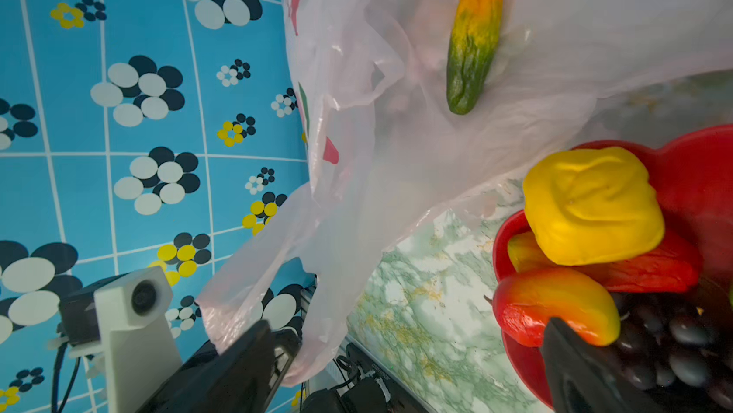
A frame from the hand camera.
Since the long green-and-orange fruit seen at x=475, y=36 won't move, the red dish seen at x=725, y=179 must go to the left in the image to meet it.
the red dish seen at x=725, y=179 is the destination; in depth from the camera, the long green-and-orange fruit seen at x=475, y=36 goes closer
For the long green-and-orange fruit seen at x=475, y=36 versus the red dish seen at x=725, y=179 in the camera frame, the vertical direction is up.
